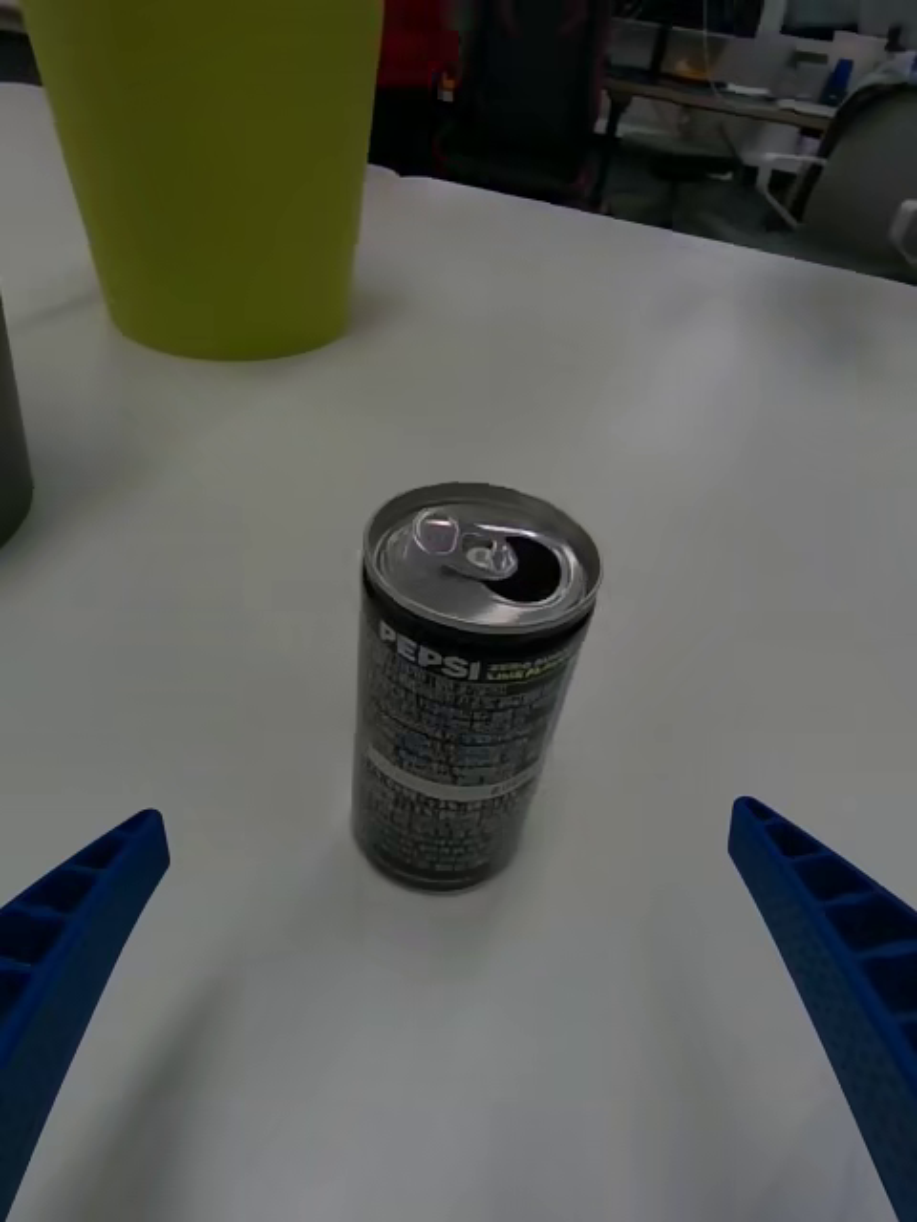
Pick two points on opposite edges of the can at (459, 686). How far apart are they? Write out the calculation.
True size ≈ 4.7 cm
Endpoints: (359, 683), (564, 691)
Size in pixels = √((564 - 359)² + (691 - 683)²) = 205 px
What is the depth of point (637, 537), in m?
0.362
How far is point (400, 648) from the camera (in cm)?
15.6
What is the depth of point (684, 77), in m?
3.042
